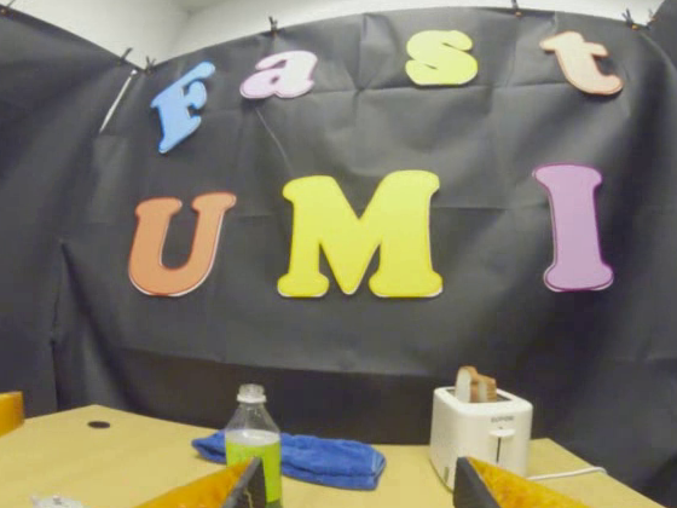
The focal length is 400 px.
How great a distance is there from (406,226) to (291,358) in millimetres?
400

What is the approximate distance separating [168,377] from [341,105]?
0.918 m

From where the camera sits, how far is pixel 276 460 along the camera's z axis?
1.162 ft

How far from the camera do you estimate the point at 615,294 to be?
0.614 metres

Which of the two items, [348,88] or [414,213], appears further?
[348,88]

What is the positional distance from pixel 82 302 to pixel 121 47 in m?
1.329

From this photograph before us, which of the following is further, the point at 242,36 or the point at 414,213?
the point at 242,36

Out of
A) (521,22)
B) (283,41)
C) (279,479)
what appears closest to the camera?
(279,479)

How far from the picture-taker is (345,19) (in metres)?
1.110

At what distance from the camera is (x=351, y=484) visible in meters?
0.489

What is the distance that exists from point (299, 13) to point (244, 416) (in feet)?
5.480

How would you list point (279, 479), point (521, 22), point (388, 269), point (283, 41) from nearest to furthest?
point (279, 479), point (388, 269), point (521, 22), point (283, 41)

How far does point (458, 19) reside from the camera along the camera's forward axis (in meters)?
0.977

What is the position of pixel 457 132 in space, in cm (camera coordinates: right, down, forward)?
(27.8, -33.7, 86.1)

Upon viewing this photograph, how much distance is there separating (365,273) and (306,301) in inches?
5.69

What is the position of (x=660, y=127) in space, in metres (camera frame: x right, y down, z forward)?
(0.772, -0.387, 0.653)

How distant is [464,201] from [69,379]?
4.182 feet

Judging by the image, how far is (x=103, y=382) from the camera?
3.063ft

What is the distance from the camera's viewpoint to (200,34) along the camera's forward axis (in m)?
1.645

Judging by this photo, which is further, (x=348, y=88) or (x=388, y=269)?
(x=348, y=88)

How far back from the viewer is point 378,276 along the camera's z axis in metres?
0.794

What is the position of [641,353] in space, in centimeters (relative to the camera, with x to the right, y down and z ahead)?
(59.4, 20.7, 56.5)

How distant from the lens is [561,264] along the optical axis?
2.166 feet
